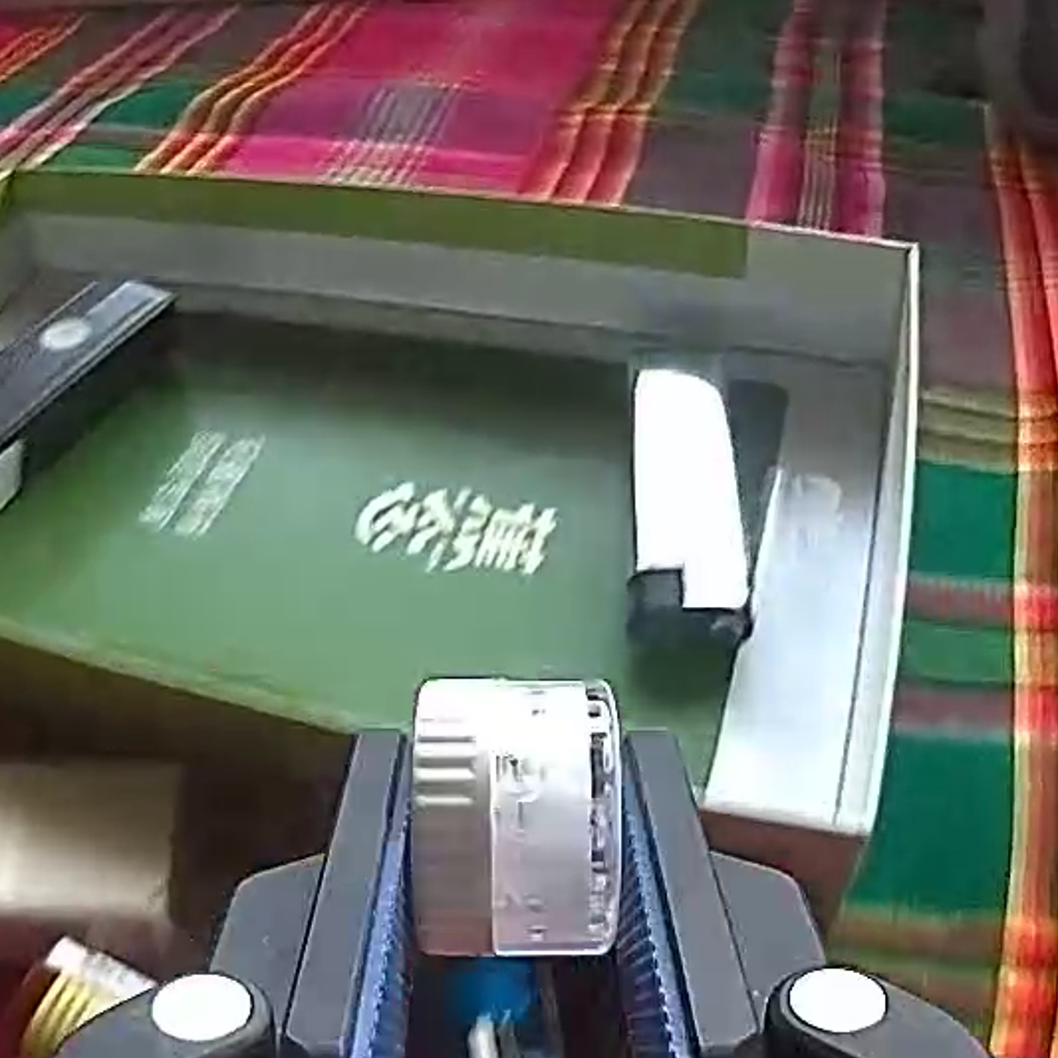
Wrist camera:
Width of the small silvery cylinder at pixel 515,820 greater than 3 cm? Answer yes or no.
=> No.
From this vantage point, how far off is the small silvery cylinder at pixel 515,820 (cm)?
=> 10.1 cm.
